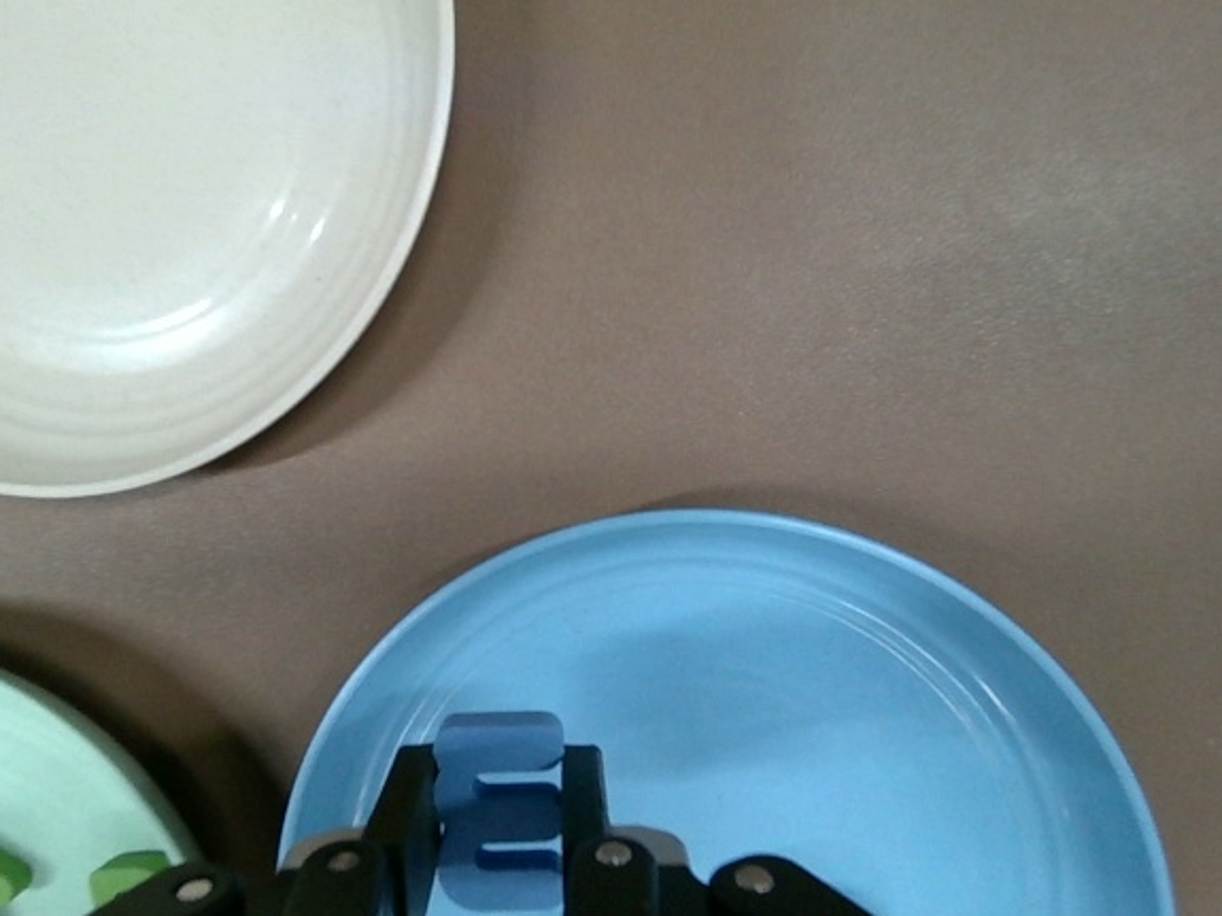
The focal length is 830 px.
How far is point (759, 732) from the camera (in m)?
0.200
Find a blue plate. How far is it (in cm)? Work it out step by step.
Pixel: (791, 691)
Edge pixels: (374, 651), (1147, 808)
Apparent size = √((1147 − 374)² + (808 − 651)²) = 789 px
Real size ≈ 17.0 cm
Depth = focal length × real size ÷ apparent size = 830 × 17.0 ÷ 789 = 17.9 cm
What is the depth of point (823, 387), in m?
0.198
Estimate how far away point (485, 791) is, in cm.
14.7
